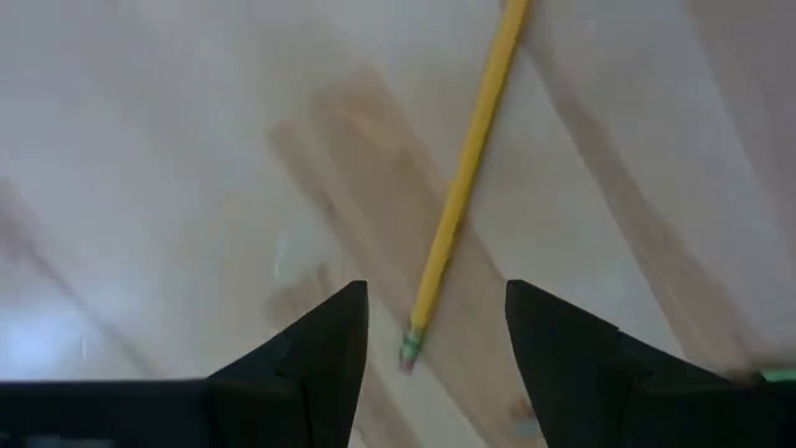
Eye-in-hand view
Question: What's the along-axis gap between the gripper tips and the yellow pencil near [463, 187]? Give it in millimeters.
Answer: Roughly 39 millimeters ahead of the tips.

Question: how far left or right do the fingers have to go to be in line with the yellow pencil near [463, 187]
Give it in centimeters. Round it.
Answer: It comes to 1 centimeter to the right.

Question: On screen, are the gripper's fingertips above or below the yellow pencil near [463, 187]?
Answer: In the picture, the gripper's fingertips are below the yellow pencil near [463, 187].

